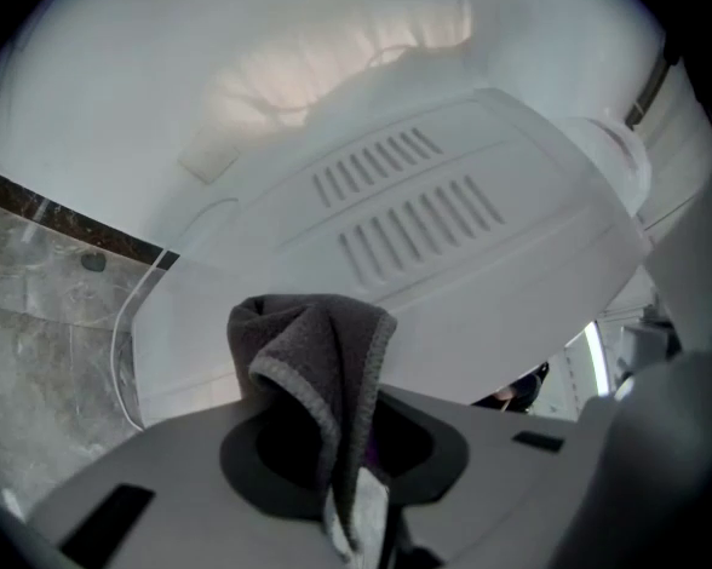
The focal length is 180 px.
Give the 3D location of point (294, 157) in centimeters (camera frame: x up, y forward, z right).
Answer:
(27.3, 33.7, -12.7)

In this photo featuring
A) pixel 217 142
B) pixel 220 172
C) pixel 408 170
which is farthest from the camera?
pixel 220 172

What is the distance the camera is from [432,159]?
140mm

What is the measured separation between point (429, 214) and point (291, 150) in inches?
13.57

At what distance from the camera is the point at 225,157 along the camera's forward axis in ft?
0.868

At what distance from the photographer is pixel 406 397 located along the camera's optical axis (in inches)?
3.03

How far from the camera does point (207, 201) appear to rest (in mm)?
317

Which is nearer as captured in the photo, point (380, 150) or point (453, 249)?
point (453, 249)

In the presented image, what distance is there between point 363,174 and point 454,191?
0.082 m

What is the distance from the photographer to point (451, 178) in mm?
132

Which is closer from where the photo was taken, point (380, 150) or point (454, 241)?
point (454, 241)

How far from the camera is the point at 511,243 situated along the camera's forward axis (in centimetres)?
11.2

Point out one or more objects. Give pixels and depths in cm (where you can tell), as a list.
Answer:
- vented white panel [418,220]: 13.7 cm
- grey cloth [315,361]

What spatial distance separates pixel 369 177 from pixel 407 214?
2.10 inches

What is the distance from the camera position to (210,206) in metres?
0.329

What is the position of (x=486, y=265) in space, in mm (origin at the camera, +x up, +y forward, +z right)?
(14, 118, 94)

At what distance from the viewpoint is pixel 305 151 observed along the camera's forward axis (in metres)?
0.334
